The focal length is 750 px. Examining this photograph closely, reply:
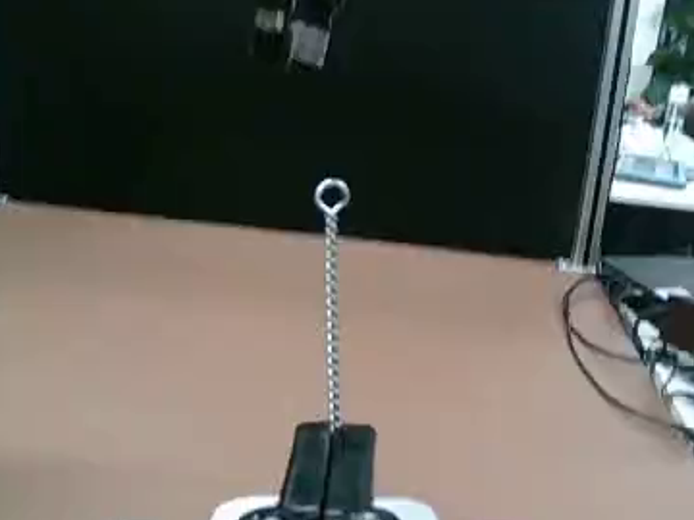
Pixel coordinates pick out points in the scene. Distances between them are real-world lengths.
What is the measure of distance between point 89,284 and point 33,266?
0.374ft

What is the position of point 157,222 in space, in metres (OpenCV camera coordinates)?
(-0.351, -0.072, 1.400)

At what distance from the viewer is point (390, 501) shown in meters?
0.129

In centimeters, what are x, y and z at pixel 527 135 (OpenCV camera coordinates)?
(31.5, -21.8, 128.1)

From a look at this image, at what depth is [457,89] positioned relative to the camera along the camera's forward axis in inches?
49.95

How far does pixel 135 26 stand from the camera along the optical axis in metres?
1.301

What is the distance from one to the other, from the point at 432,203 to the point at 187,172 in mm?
454

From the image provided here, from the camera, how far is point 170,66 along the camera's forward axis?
1.319 m

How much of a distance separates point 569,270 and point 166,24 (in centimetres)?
83.6

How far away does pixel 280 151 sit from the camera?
1347 millimetres

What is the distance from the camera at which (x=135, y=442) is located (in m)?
0.763

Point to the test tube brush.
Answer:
[330,314]

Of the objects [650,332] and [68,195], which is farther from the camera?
[68,195]

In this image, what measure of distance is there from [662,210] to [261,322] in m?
1.285

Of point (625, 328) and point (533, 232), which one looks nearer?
point (625, 328)

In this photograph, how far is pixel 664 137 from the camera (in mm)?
2688

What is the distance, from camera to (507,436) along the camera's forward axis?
818mm

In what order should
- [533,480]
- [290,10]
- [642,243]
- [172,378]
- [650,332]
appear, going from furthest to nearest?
[642,243]
[650,332]
[172,378]
[533,480]
[290,10]
